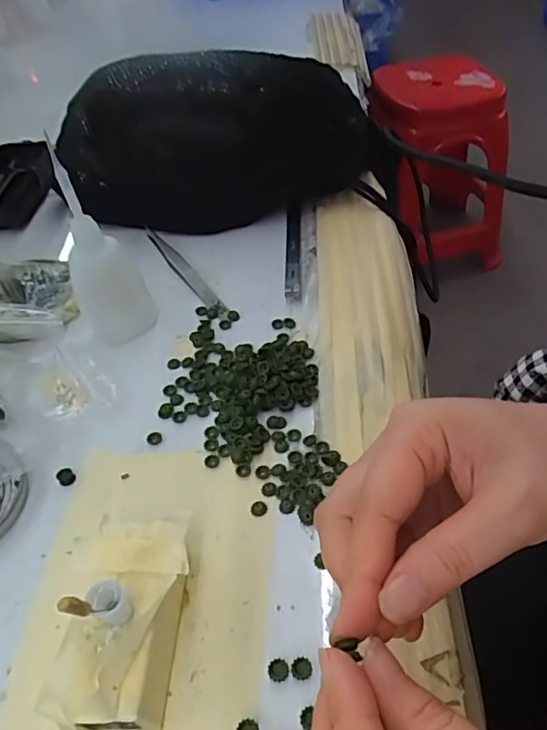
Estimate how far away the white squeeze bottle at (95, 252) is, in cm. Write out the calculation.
Edge pixels: (45, 132), (145, 331)
True span ≈ 13.6 cm
Span in the image = √((145 − 45)² + (331 − 132)²) = 223 px
Focal length ≈ 550 px
Depth = focal length × true span ÷ span in the image = 550 × 13.6 ÷ 223 = 33.5 cm
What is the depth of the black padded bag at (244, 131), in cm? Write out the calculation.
Edge pixels: (54, 152), (377, 131)
True span ≈ 25.1 cm
Span in the image = √((377 − 54)² + (152 − 131)²) = 324 px
Depth = focal length × true span ÷ span in the image = 550 × 25.1 ÷ 324 = 42.6 cm
